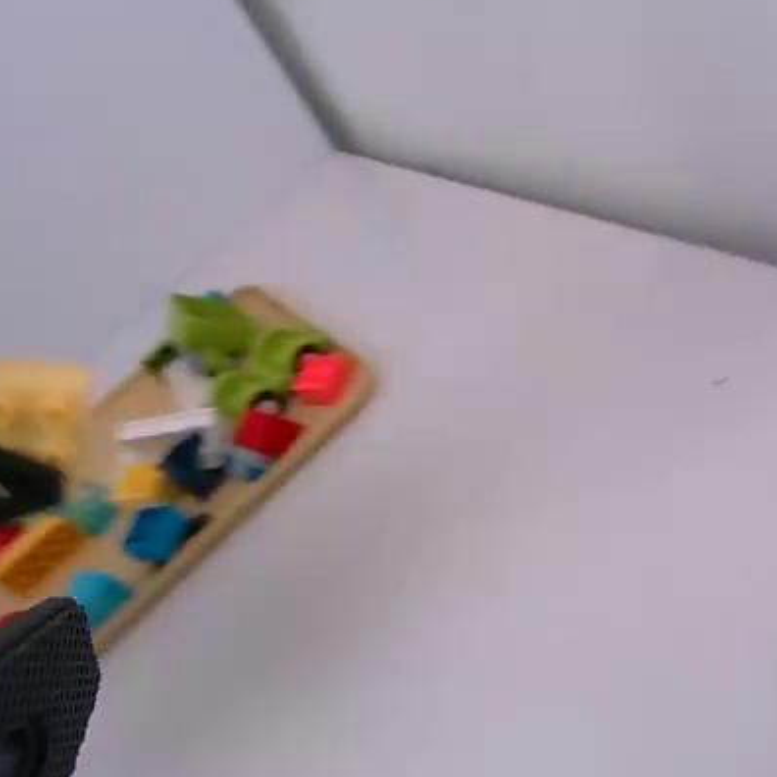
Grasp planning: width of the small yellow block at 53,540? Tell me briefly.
The real-world width of the small yellow block at 53,540 is close to 3cm.

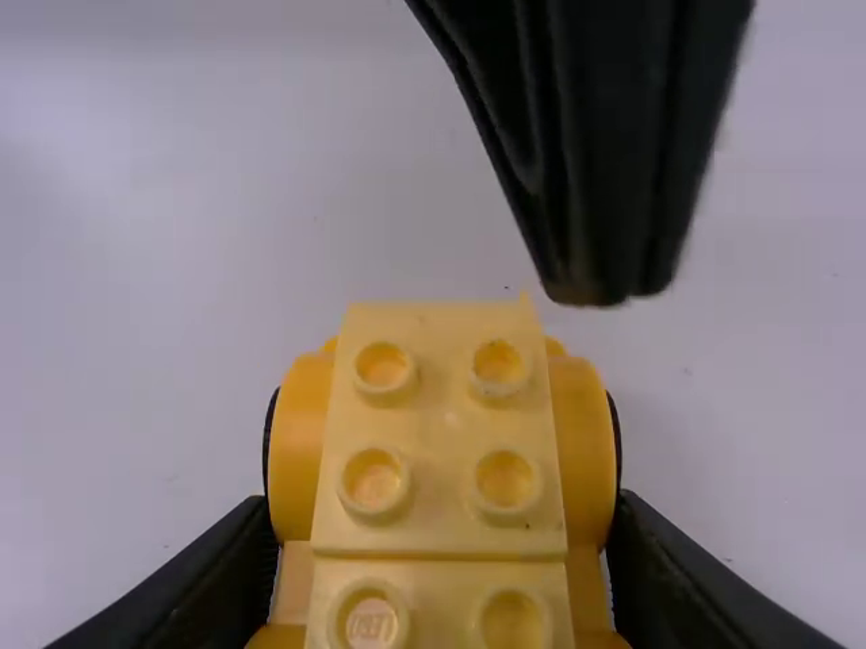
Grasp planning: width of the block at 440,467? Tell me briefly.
The real-world width of the block at 440,467 is close to 3cm.

